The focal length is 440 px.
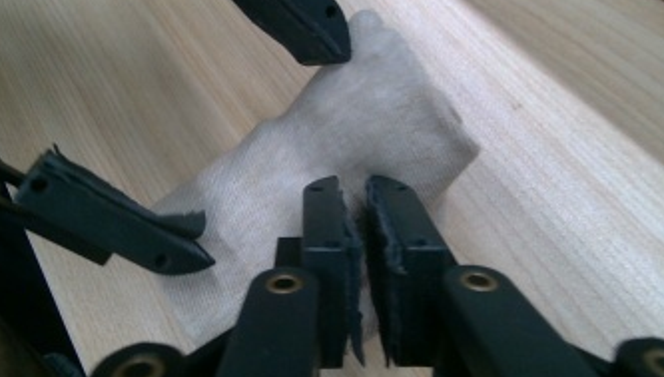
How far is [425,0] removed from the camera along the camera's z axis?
15.8cm

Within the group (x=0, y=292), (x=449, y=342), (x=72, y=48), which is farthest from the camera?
(x=0, y=292)

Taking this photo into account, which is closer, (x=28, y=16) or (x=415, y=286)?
(x=415, y=286)

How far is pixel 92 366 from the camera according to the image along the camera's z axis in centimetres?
13.2

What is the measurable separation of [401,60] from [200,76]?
0.308ft

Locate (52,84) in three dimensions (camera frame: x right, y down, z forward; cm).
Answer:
(-11.3, -4.2, 17.0)

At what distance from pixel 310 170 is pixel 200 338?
0.169ft

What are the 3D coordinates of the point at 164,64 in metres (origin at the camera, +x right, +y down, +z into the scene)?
(-0.065, -0.048, 0.165)

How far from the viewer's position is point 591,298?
12.0 cm

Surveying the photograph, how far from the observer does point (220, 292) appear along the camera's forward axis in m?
0.104

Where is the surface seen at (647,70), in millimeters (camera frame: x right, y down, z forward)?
(99, -37, 138)

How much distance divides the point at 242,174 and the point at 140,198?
0.064 metres

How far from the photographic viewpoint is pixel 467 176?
5.33 inches

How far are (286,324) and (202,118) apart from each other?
118 millimetres

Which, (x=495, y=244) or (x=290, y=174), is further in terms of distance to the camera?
(x=495, y=244)

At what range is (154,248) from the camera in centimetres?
9.5

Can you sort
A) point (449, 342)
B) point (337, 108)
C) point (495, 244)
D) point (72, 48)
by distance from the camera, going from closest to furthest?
point (449, 342)
point (337, 108)
point (495, 244)
point (72, 48)

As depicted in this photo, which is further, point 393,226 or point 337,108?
point 337,108

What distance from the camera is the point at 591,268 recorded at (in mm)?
122

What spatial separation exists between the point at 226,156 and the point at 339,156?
0.098 feet

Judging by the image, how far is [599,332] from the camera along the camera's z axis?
0.117m

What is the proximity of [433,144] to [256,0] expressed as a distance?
2.16 inches

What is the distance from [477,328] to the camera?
53mm
